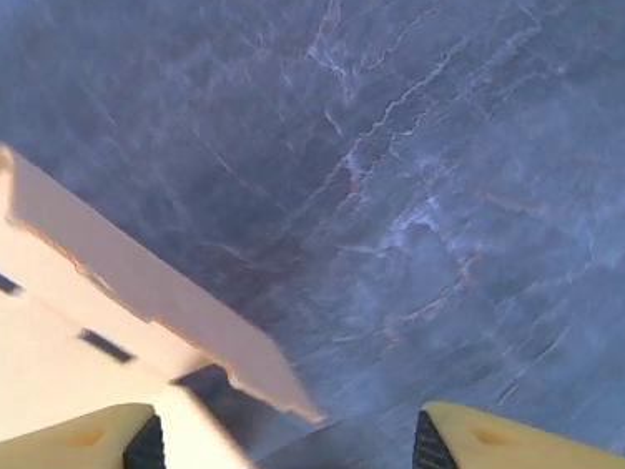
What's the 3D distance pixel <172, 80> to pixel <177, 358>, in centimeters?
10.9 centimetres
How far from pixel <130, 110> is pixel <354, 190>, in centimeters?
9.9 centimetres
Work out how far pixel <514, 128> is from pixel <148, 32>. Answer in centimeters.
14.8 centimetres
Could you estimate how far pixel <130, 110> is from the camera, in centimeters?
25.7 centimetres
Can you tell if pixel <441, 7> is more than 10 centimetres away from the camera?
Yes
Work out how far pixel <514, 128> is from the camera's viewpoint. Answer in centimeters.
21.7 centimetres
